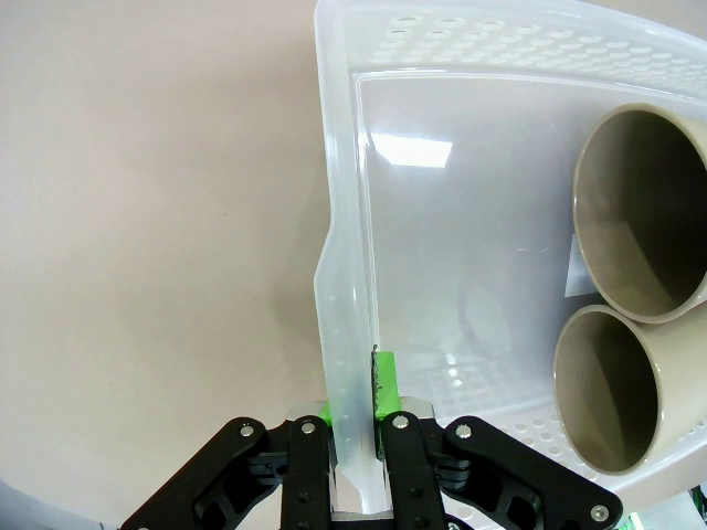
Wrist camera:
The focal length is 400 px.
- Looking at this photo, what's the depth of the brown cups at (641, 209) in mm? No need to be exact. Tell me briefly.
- I'd estimate 166 millimetres.
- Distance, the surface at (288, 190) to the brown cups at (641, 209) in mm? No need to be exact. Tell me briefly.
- About 178 millimetres.
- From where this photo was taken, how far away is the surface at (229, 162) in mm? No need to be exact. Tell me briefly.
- It's 180 millimetres away.
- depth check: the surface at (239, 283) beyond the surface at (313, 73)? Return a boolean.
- True
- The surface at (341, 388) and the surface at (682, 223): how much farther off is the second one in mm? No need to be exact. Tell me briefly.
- Roughly 49 millimetres.
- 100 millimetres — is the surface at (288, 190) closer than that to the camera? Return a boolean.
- False
